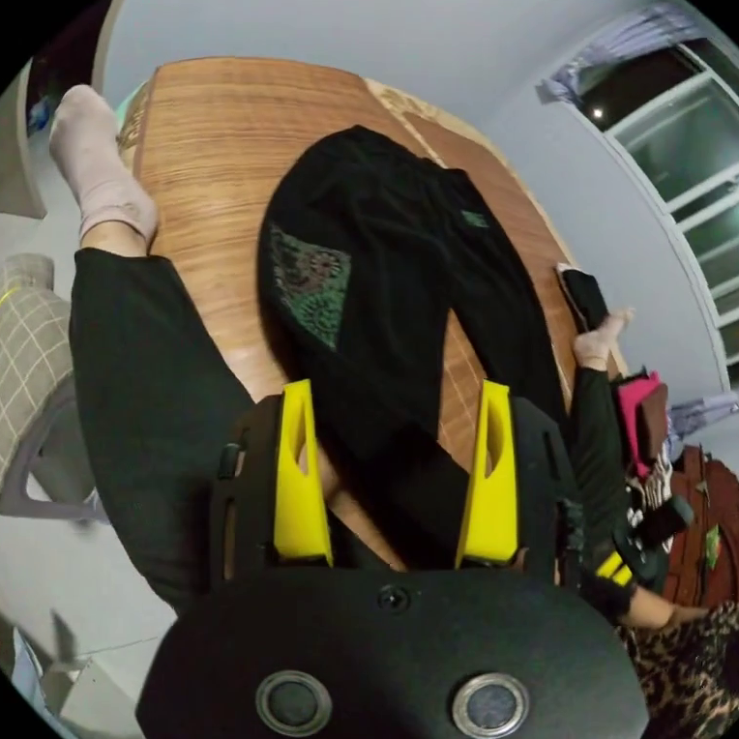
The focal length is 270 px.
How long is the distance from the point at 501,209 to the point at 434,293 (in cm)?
74.5

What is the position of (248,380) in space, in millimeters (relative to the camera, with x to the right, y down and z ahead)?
(-155, 12, 331)

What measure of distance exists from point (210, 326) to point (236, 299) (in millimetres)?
55

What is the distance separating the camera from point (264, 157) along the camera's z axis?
1.505 ft

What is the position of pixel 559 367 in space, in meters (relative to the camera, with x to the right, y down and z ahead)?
(0.582, -0.015, 0.713)

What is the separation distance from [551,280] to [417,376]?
0.89 meters

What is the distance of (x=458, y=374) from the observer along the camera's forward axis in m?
0.50

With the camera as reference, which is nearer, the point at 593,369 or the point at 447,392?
the point at 447,392

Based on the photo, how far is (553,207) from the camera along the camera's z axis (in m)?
1.27

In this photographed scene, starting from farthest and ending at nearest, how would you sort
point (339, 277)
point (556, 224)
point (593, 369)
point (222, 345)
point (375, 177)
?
point (556, 224)
point (593, 369)
point (375, 177)
point (339, 277)
point (222, 345)

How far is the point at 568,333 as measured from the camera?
2.741ft

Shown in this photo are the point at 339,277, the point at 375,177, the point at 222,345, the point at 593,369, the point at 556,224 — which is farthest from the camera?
the point at 556,224

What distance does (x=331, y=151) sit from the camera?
51.3cm

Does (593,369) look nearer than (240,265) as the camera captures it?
No

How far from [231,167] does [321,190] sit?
190mm

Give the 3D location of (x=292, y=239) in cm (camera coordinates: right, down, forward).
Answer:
(-12.7, -21.2, 41.2)

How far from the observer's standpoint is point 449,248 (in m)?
0.59

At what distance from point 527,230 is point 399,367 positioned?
3.380 ft

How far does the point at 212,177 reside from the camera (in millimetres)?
388

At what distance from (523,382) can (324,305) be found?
18.91 inches

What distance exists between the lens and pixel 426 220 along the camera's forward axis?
58.7 cm

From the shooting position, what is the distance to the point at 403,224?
0.54m
